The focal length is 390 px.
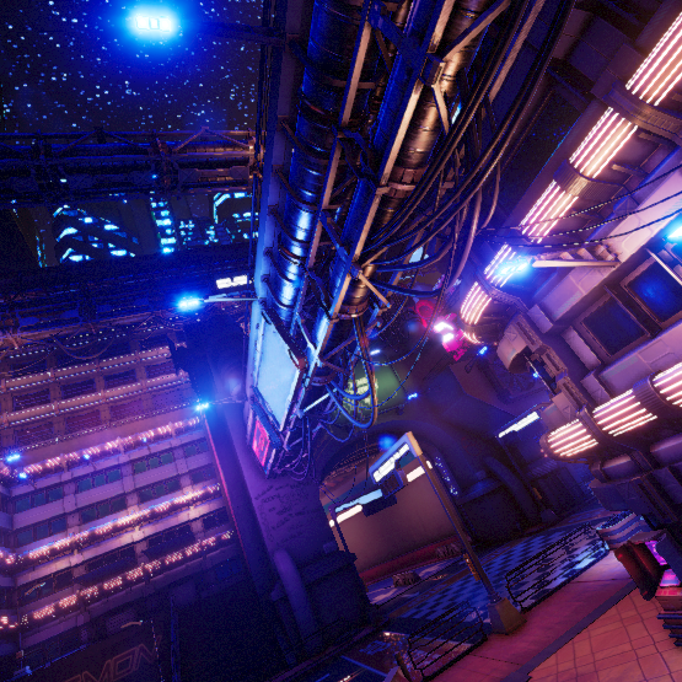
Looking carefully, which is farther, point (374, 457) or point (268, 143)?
point (374, 457)

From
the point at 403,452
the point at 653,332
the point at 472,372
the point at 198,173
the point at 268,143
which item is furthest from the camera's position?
the point at 472,372

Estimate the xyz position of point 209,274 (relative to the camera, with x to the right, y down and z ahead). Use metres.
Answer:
(-19.34, -9.68, 57.80)

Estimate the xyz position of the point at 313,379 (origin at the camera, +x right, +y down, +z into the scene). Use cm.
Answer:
(-119, 169, 1719)

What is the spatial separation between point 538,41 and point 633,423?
8892 millimetres

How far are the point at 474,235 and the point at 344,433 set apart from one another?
2578 centimetres

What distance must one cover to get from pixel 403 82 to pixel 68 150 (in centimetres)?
1780

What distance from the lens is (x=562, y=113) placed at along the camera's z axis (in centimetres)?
992

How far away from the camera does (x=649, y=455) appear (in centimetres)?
927

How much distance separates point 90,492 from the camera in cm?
3687

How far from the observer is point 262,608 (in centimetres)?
2737

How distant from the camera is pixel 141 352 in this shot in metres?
53.3

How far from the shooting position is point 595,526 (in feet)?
71.9

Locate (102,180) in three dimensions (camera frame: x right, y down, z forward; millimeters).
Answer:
(-11676, -7855, 19311)

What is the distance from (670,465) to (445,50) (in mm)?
9675

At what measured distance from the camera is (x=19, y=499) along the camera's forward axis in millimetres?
35649

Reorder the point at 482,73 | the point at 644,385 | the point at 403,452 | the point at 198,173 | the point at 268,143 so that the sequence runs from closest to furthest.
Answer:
the point at 482,73 → the point at 644,385 → the point at 268,143 → the point at 403,452 → the point at 198,173

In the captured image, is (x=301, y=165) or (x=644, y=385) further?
(x=301, y=165)

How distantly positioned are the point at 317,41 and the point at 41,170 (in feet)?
52.5

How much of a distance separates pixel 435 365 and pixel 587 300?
83.7 feet

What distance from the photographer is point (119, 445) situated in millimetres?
39339

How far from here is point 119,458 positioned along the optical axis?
38962 millimetres

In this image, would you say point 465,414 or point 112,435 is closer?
point 465,414
